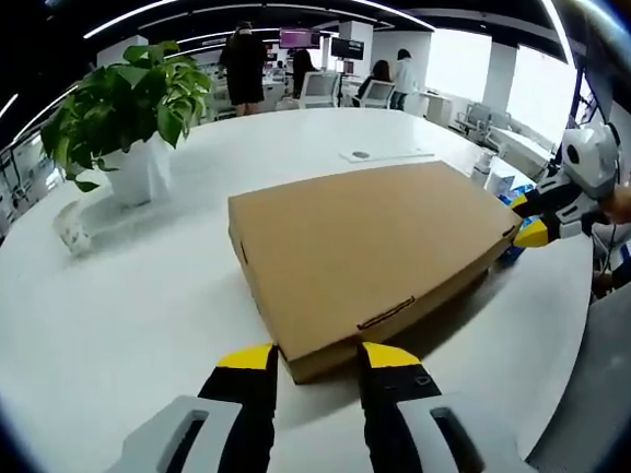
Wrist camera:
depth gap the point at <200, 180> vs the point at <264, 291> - 294 millimetres
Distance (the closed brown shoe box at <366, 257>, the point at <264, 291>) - 67 millimetres
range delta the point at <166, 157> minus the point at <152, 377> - 243 millimetres
